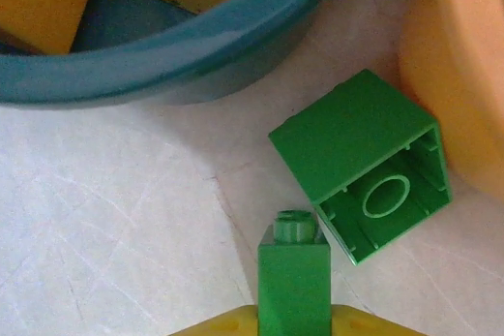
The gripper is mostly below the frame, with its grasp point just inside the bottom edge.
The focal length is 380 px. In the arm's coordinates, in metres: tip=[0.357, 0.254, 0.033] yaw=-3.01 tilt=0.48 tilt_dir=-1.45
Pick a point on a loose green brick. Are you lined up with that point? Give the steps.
Loose green brick: pixel (356, 156)
Where the gripper would land: (294, 325)
Offset right in the image ≈ 0.014 m
Offset up in the image ≈ 0.040 m
Image right, in the arm's axes = (cos(yaw), sin(yaw)) = (cos(-3.01), sin(-3.01)) = (-0.991, -0.131)
Image up, in the arm's axes = (-sin(yaw), cos(yaw)) = (0.131, -0.991)
Move = offset right * image right + offset up * image up = 0.014 * (-0.991, -0.131) + 0.040 * (0.131, -0.991) = (-0.009, -0.041) m
Target = tip + move = (0.357, 0.254) + (-0.009, -0.041) = (0.348, 0.213) m
Length of the move = sqrt((-0.009)^2 + (-0.041)^2) = 0.042 m
Lined up (within 0.02 m)? 0.042 >= 0.02, so no
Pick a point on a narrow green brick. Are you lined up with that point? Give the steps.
Narrow green brick: pixel (293, 279)
Where the gripper would land: (294, 325)
Offset right in the image ≈ 0.000 m
Offset up in the image ≈ 0.015 m
Image right, in the arm's axes = (cos(yaw), sin(yaw)) = (cos(-3.01), sin(-3.01)) = (-0.991, -0.131)
Image up, in the arm's axes = (-sin(yaw), cos(yaw)) = (0.131, -0.991)
Move = offset right * image right + offset up * image up = 0.000 * (-0.991, -0.131) + 0.015 * (0.131, -0.991) = (0.002, -0.015) m
Target = tip + move = (0.357, 0.254) + (0.002, -0.015) = (0.359, 0.239) m
Length of the move = sqrt(0.002^2 + (-0.015)^2) = 0.015 m
Lined up (within 0.02 m)? 0.015 < 0.02, so yes
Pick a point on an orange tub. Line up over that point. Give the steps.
Orange tub: pixel (467, 134)
Where the gripper would land: (294, 325)
Offset right in the image ≈ 0.031 m
Offset up in the image ≈ 0.043 m
Image right, in the arm's axes = (cos(yaw), sin(yaw)) = (cos(-3.01), sin(-3.01)) = (-0.991, -0.131)
Image up, in the arm's axes = (-sin(yaw), cos(yaw)) = (0.131, -0.991)
Move = offset right * image right + offset up * image up = 0.031 * (-0.991, -0.131) + 0.043 * (0.131, -0.991) = (-0.025, -0.047) m
Target = tip + move = (0.357, 0.254) + (-0.025, -0.047) = (0.332, 0.207) m
Length of the move = sqrt((-0.025)^2 + (-0.047)^2) = 0.053 m
Lined up to begin with (within 0.02 m)? 0.053 >= 0.02, so no
